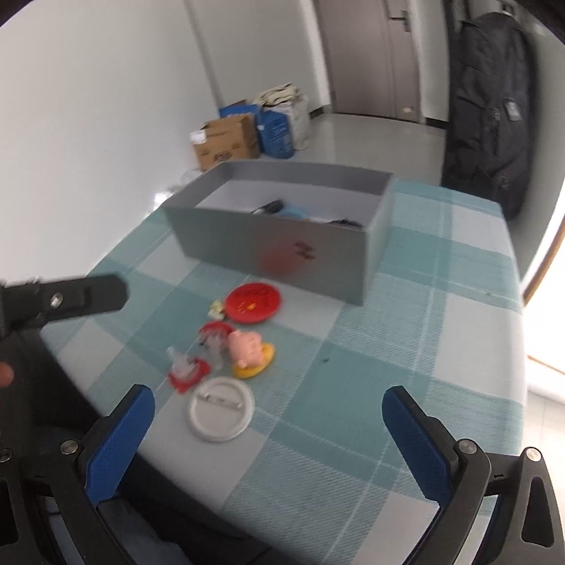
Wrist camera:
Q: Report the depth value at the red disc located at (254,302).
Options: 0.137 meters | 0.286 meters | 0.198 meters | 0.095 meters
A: 0.198 meters
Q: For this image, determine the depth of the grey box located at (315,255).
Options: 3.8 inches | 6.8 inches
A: 6.8 inches
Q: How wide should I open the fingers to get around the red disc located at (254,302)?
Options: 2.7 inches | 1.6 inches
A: 1.6 inches
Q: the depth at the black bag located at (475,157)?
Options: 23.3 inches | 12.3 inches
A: 12.3 inches
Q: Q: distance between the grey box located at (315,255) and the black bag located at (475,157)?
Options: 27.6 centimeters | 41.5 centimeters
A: 41.5 centimeters
